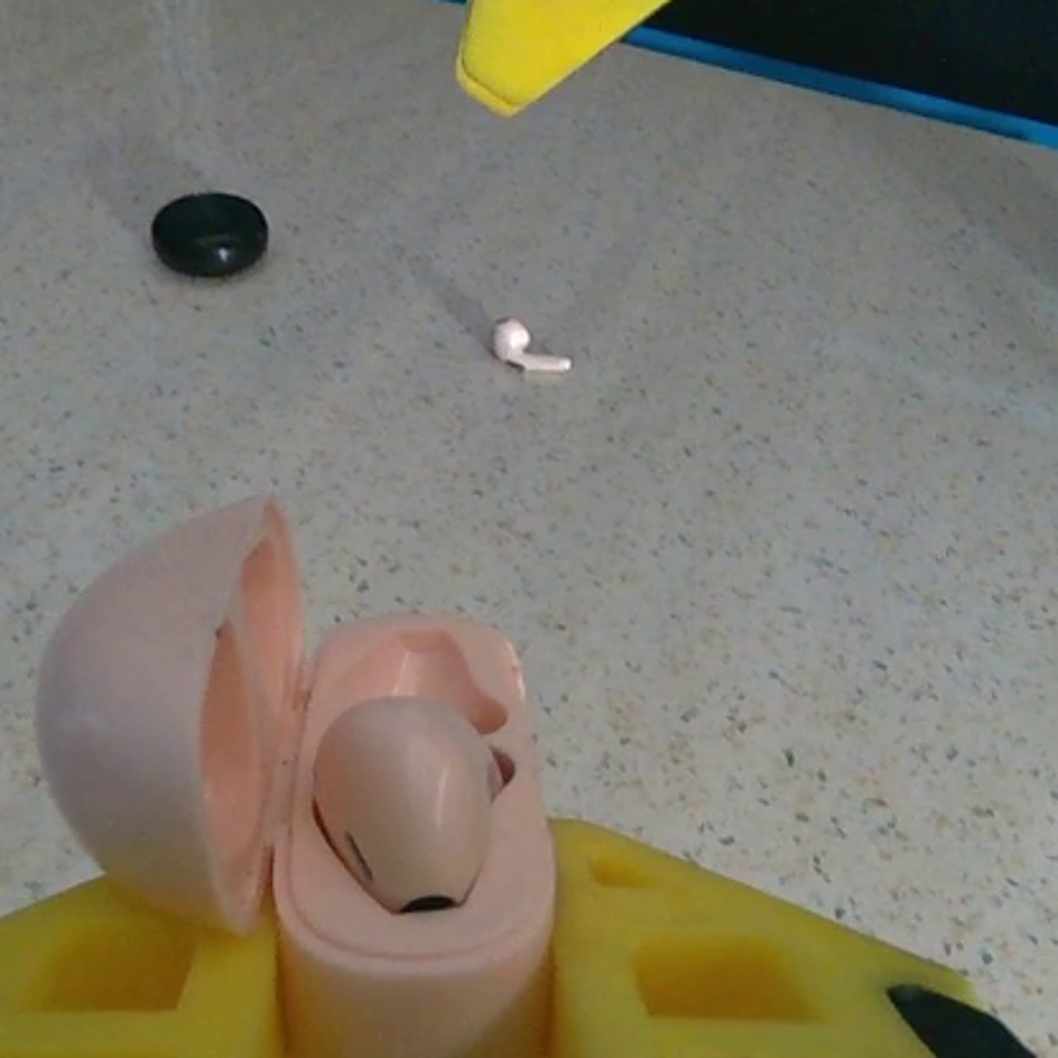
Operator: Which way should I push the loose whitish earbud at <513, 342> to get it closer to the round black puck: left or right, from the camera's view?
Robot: left
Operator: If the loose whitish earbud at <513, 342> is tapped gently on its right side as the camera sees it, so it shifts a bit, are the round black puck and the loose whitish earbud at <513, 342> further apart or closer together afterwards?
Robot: closer together
